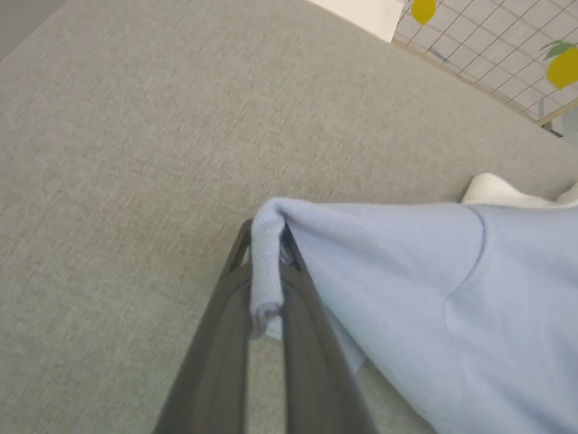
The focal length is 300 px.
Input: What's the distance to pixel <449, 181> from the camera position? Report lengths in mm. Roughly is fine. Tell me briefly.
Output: 216 mm from the camera.
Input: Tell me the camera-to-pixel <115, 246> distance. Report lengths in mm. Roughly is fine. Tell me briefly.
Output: It's 142 mm away.
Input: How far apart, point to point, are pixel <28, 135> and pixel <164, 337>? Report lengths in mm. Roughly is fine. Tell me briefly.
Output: About 140 mm apart.
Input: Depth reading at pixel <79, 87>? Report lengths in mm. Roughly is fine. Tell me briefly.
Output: Somewhere near 166 mm.
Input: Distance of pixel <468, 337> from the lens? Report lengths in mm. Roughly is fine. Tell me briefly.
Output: Looks like 178 mm.
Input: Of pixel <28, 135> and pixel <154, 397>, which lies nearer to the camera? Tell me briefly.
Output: That's pixel <154, 397>.
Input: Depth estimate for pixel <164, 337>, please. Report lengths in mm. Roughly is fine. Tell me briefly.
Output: It's roughly 136 mm from the lens.
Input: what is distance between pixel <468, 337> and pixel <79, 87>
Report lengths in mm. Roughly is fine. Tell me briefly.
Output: Around 278 mm.
